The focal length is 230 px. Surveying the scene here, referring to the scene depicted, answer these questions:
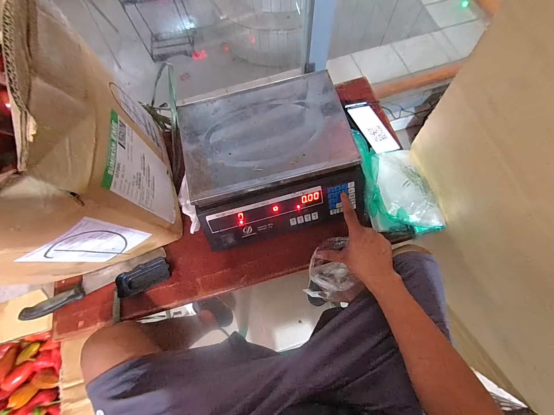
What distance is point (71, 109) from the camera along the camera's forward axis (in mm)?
286

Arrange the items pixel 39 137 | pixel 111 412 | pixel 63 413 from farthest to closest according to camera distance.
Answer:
pixel 63 413 > pixel 111 412 > pixel 39 137

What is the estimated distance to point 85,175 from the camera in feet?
0.95

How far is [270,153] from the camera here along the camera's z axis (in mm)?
464

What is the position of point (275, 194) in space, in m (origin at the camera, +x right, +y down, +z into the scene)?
(-0.004, -0.027, 0.466)

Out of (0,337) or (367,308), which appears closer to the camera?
(367,308)

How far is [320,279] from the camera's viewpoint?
460 mm

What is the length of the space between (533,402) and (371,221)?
421mm

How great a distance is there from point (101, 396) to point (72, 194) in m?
0.33

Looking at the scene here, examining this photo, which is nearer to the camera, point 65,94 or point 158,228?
point 65,94

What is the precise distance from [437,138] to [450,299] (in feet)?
1.41

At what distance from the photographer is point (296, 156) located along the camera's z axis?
1.502 feet

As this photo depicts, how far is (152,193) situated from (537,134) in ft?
1.82

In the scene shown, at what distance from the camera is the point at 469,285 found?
1.637 feet

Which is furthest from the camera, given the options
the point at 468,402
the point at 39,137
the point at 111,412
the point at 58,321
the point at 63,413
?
the point at 63,413

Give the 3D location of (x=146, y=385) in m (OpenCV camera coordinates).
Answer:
(-0.211, 0.288, 0.379)

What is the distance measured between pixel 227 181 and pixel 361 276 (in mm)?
301

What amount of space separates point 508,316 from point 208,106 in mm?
702

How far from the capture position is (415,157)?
54.2 centimetres

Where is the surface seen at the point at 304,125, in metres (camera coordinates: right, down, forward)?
(0.056, -0.168, 0.478)

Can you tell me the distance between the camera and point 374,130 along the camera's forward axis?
22.53 inches

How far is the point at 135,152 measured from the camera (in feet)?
1.32
